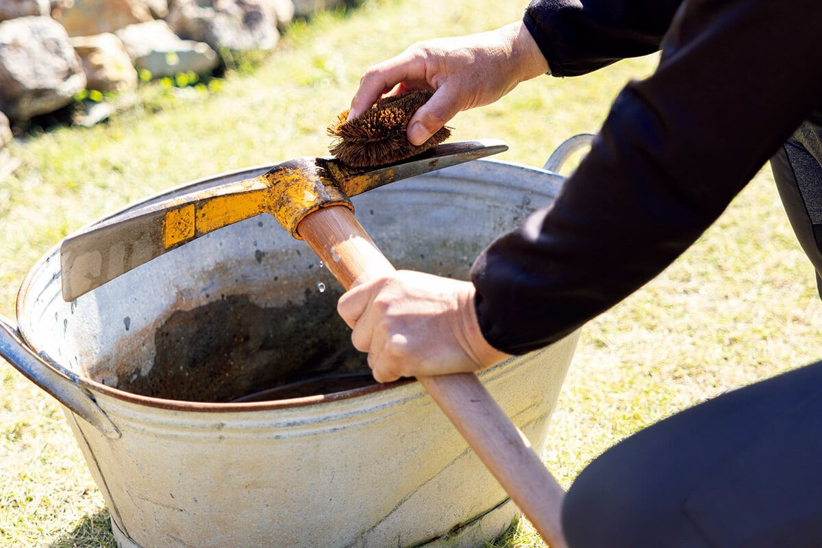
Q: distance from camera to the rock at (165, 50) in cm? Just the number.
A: 221.8
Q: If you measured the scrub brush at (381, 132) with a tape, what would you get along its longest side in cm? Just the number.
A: 10.9
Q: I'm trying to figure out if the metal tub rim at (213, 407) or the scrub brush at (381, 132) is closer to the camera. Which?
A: metal tub rim
